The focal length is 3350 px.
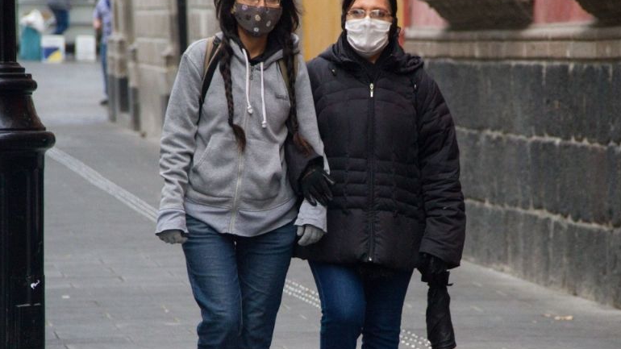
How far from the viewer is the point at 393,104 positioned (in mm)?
10880

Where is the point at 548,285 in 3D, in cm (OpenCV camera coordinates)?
(140, 65, 1965)

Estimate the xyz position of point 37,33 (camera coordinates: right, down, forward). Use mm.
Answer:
(-5859, -3029, 71862)

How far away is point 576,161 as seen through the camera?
18839mm

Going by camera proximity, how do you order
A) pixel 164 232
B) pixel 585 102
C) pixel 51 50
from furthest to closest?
pixel 51 50 → pixel 585 102 → pixel 164 232

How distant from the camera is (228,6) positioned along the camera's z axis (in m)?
10.7

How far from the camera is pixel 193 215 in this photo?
10566mm

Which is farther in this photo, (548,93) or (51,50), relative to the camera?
(51,50)

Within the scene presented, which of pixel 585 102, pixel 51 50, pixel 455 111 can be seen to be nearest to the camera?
pixel 585 102

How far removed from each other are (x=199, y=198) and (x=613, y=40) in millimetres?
7491

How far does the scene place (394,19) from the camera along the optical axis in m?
11.0

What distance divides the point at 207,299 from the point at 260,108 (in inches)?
24.6

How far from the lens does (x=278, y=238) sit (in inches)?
420

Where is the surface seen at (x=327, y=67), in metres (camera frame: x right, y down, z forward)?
(0.05, -0.35, 11.00)

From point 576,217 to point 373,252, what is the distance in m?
8.21

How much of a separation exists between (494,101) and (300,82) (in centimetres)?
1067

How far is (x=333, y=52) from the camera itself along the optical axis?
11012mm

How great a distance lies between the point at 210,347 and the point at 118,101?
123 ft

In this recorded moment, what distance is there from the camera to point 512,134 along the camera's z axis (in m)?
20.7

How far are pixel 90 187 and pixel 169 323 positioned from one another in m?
14.0

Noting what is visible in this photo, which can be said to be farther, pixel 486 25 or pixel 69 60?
pixel 69 60

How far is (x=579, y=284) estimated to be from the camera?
61.8 ft
